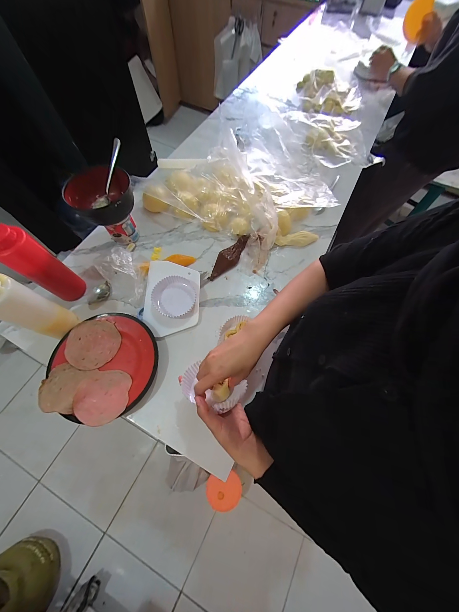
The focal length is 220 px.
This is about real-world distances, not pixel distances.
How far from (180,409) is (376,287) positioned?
40.2cm

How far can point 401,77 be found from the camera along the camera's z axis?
2.664 feet

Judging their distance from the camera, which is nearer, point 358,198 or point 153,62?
point 358,198

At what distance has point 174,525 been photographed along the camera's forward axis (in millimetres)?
1014

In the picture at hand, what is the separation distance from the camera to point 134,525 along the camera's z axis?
1.004m

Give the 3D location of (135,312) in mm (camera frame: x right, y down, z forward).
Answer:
(-225, 17, 514)

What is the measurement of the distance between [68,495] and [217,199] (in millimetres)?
1467

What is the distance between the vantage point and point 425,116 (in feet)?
2.544

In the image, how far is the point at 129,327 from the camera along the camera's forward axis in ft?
1.568

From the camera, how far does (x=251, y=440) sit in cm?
34.2

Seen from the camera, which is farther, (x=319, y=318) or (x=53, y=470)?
(x=53, y=470)

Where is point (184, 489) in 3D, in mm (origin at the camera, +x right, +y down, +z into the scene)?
(-217, 889, 1041)

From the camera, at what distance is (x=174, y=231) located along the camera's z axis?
0.607 meters

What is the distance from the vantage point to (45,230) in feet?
3.888

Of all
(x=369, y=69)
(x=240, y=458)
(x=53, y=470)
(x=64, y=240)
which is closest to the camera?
(x=240, y=458)

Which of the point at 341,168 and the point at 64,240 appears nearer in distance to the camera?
the point at 341,168

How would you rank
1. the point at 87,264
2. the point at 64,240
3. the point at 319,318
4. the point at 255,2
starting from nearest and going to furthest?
the point at 319,318, the point at 87,264, the point at 64,240, the point at 255,2

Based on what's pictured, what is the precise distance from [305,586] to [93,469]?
3.576 feet

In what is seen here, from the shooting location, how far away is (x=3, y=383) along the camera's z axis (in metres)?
1.224

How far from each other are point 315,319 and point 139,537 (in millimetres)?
1374

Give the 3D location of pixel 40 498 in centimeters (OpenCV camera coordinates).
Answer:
(-88.2, 90.2, 100.7)

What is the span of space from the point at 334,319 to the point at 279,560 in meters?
1.336

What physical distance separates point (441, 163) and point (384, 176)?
0.751 ft
